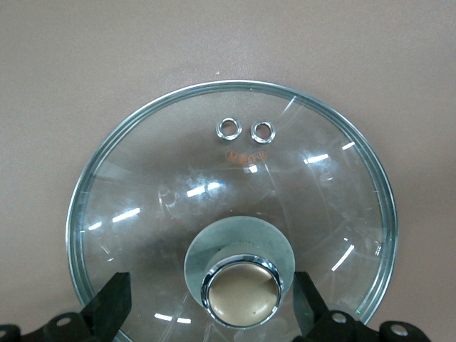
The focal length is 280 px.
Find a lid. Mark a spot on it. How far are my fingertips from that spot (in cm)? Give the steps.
Where the fingertips would meet: pixel (212, 278), depth: about 16.4 cm
Lid: pixel (214, 152), depth: about 19.5 cm
Forward = object depth - fingertip depth = 19.5 - 16.4 = 3.1 cm
Right of the fingertips: about 0.0 cm
Down from the fingertips: about -7.7 cm
Distance = sqrt(forward^2 + right^2 + down^2) = sqrt(3.1^2 + 0.0^2 + (-7.7)^2) = 8.3 cm
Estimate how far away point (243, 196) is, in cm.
20.1
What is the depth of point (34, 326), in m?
0.209
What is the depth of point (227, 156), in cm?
19.6
